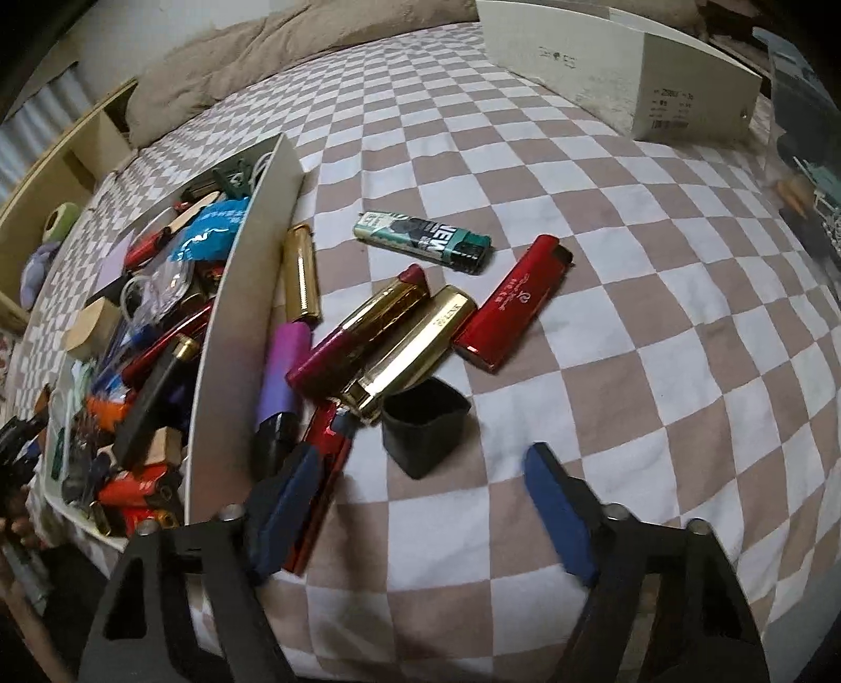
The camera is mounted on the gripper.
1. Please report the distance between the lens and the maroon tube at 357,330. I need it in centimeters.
about 14.1 centimeters
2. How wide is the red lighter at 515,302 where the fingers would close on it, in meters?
about 0.022 meters
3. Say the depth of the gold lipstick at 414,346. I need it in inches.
about 5.6 inches
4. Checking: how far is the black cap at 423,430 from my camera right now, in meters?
about 0.104 meters
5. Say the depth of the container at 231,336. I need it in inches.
about 5.2 inches
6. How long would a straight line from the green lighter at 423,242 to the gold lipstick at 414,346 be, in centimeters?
about 6.3 centimeters
